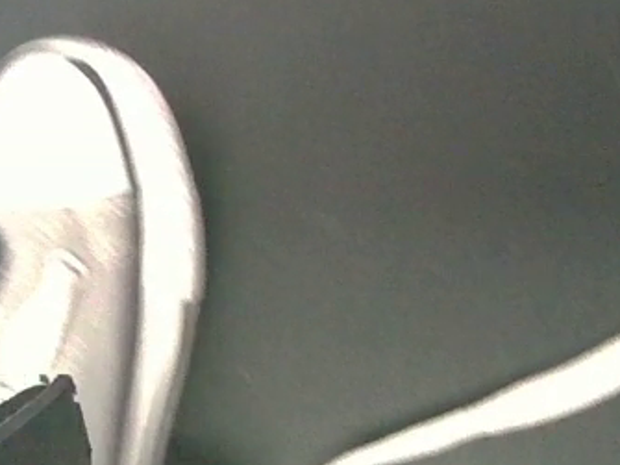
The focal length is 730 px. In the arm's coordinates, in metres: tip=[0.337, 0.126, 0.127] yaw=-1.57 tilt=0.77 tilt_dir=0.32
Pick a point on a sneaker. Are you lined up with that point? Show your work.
Sneaker: pixel (69, 273)
Spot straight below the gripper: (516, 394)
Offset right in the image ≈ -0.119 m
Offset up in the image ≈ 0.034 m
Image right, in the arm's axes = (cos(yaw), sin(yaw)) = (cos(-1.57), sin(-1.57)) = (0.001, -1.000)
Image up, in the arm's axes = (-sin(yaw), cos(yaw)) = (1.000, 0.001)
Move = offset right × image right + offset up × image up = -0.119 × (0.001, -1.000) + 0.034 × (1.000, 0.001) = (0.034, 0.119) m
Goal = tip + move = (0.337, 0.126) + (0.034, 0.119) = (0.371, 0.245) m
Distance to move = √(0.034² + 0.119²) = 0.124 m
Lined up (within 0.02 m)? 0.124 ≥ 0.02, so no
